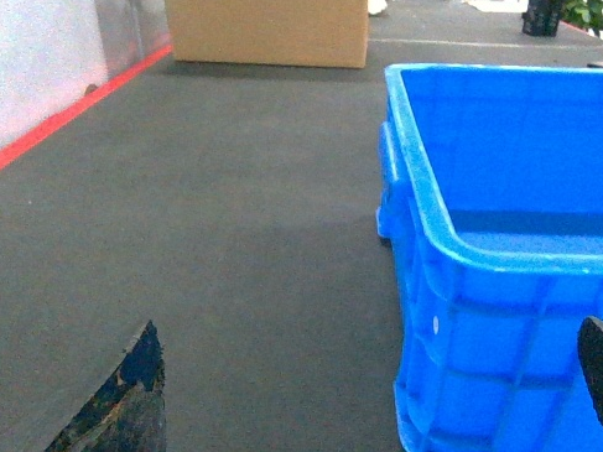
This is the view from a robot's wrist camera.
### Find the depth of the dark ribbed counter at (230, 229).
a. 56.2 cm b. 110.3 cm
a

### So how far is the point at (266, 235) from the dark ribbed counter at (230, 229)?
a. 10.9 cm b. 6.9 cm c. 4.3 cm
c

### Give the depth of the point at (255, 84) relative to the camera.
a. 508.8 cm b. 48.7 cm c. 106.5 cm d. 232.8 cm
c

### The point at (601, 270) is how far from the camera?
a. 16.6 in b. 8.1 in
b

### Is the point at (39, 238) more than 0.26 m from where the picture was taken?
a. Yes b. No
a

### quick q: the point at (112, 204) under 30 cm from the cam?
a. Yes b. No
b

